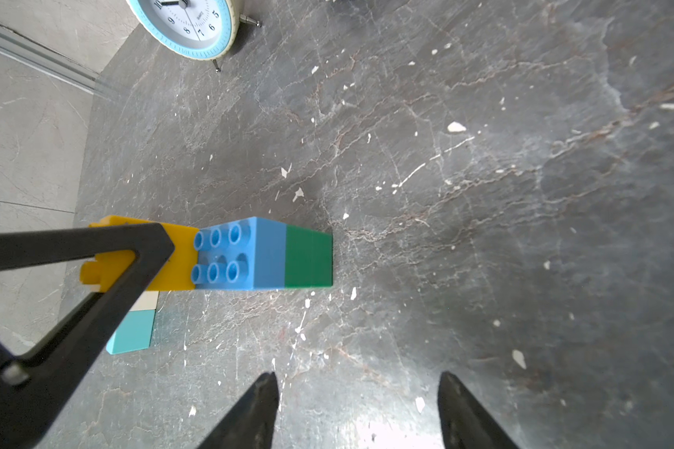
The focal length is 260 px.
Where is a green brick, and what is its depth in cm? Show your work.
Position in the image: (308, 258)
Endpoints: (308, 229), (308, 287)
Size in pixels = 287 − 229 = 58 px
Real size ≈ 3.1 cm
Distance = focal length × real size / size in pixels = 260 × 3.1 / 58 = 13.9 cm
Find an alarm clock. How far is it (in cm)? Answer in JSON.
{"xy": [189, 23], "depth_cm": 22.7}
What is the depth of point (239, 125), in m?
0.24
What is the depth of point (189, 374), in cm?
23.4
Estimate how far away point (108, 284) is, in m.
0.11
